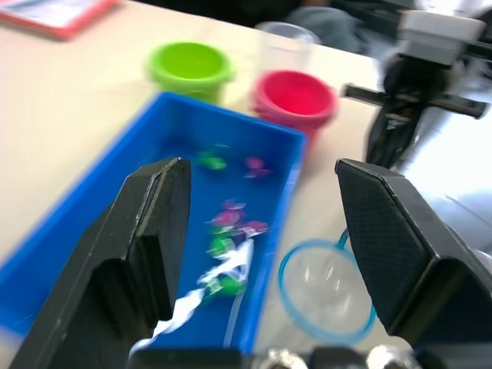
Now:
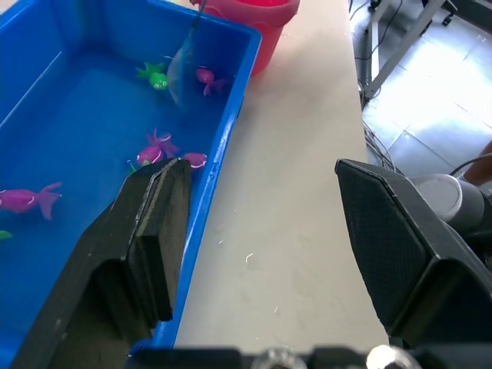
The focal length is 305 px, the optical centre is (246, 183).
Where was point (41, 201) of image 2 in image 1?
hidden
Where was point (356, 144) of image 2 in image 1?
hidden
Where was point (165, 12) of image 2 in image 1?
[229, 118]
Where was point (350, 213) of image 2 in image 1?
on the gripper
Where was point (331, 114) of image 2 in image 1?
hidden
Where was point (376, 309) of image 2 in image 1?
on the gripper
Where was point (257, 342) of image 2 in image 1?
out of view
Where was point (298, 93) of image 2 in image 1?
hidden
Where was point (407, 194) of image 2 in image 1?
on the gripper
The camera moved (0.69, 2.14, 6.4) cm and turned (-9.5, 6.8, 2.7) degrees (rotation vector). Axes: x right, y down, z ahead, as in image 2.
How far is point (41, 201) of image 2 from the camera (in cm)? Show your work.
In image 1: hidden, so can't triangulate
Depth by eye ~ 21.9 cm
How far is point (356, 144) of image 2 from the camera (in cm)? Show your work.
In image 1: hidden, so can't triangulate
Depth by eye ~ 36.9 cm
